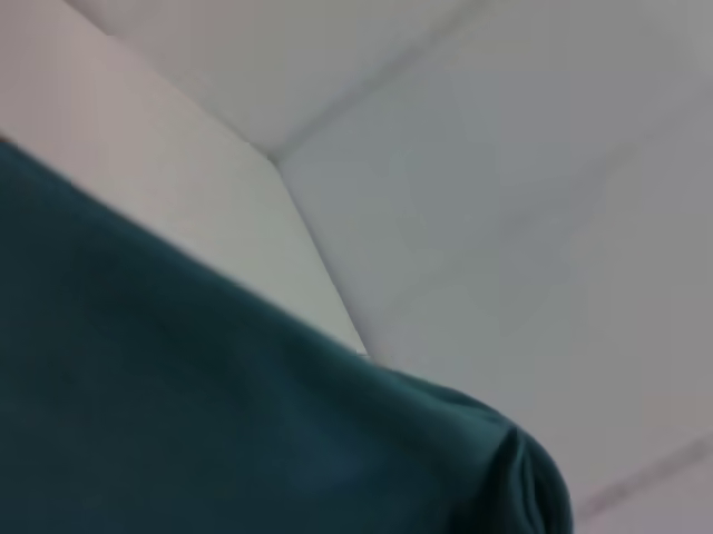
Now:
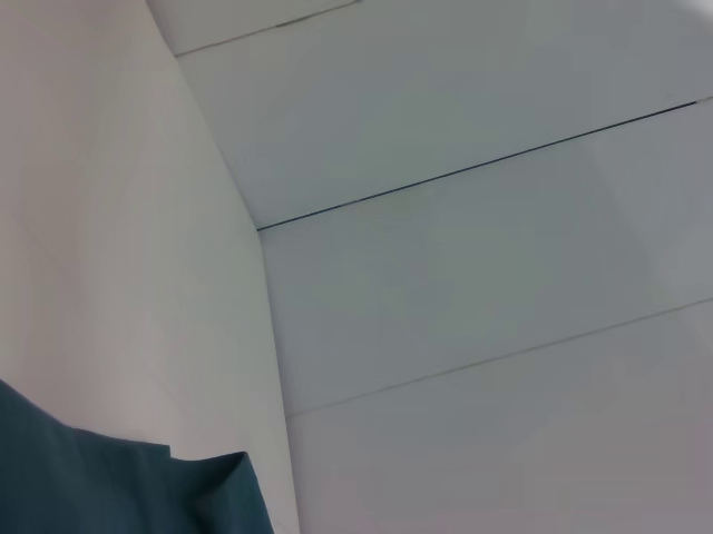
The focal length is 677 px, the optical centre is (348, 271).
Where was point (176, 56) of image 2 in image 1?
[116, 39]
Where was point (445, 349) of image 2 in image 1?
[493, 224]
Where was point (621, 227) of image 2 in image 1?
[642, 22]
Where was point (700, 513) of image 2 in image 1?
out of view
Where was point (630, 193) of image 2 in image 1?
out of view
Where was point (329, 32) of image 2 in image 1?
out of view
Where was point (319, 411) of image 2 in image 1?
[391, 324]
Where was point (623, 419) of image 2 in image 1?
[695, 234]
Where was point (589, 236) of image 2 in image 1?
[610, 45]
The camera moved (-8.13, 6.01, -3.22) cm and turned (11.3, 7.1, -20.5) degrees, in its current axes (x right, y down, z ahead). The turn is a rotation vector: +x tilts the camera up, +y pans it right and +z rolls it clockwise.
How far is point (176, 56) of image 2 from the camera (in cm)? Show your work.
Match in image 1: (116, 39)
Lens distortion: small
With the camera's turn undone = (116, 39) rotated by (-11.3, -7.1, 20.5) degrees = (109, 93)
Disparity in x = 109 − 176 = -67 px
Pixels from centre = 109 − 348 = -239 px
Depth = (focal length × move right − pixels from centre × move ahead) ÷ disparity = (677 × (-8.13) − (-239) × (-3.22)) ÷ (-67) = (-5504.01 − 769.58) ÷ (-67) = -6273.59 ÷ (-67) = 93.6 cm
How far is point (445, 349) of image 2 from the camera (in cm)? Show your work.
Match in image 1: (493, 224)
Lens distortion: small
With the camera's turn undone = (493, 224) rotated by (-11.3, -7.1, 20.5) degrees = (393, 394)
Disparity in x = 393 − 445 = -52 px
Pixels from centre = 393 − 348 = 45 px
Depth = (focal length × move right − pixels from centre × move ahead) ÷ disparity = (677 × (-8.13) − 45 × (-3.22)) ÷ (-52) = (-5504.01 − (-144.9)) ÷ (-52) = -5359.11 ÷ (-52) = 103.1 cm
